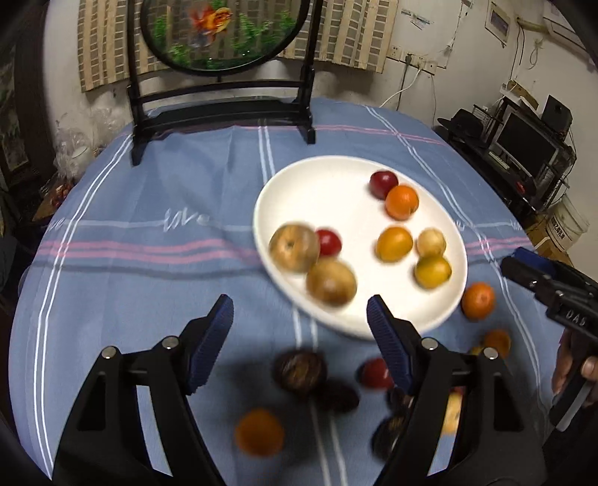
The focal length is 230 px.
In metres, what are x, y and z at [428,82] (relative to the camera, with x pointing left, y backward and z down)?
(-0.725, -0.920, -0.867)

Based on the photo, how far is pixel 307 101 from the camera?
1.328 feet

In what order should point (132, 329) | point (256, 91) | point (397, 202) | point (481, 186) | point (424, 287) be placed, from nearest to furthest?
point (132, 329), point (424, 287), point (397, 202), point (481, 186), point (256, 91)

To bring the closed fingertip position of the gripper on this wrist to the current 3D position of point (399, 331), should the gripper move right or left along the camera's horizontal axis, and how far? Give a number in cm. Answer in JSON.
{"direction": "right", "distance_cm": 4.0}

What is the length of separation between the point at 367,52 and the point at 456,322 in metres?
1.042

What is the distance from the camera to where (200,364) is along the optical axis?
0.062m

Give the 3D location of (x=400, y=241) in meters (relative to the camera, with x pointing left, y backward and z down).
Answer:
(-0.104, -0.219, 0.004)

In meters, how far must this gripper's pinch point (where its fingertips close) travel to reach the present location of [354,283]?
0.076

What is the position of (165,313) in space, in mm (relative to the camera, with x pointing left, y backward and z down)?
(122, -177, 70)

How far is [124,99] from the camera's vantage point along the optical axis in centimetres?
72.6

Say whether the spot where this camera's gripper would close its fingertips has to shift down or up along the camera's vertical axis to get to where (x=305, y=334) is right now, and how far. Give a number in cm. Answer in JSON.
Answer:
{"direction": "down", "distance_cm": 4.7}

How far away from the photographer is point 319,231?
0.728 feet

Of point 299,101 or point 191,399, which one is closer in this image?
point 191,399

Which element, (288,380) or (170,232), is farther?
(170,232)

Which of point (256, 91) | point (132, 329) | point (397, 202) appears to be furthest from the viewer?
point (256, 91)

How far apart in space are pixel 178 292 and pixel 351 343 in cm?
16.6

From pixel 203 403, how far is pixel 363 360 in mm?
140

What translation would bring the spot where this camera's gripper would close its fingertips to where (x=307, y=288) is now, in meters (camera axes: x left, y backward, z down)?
(-0.007, -0.060, 0.009)

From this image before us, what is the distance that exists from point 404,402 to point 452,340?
101 millimetres

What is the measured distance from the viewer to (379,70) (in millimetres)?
768

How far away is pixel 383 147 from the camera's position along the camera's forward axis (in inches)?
16.52

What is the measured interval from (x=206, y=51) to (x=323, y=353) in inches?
18.74

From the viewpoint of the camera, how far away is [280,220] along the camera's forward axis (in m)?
0.250

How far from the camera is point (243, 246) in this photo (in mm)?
235

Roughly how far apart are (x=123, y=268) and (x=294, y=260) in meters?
0.185

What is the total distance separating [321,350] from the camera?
17.6cm

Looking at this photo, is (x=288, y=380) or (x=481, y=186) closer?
(x=288, y=380)
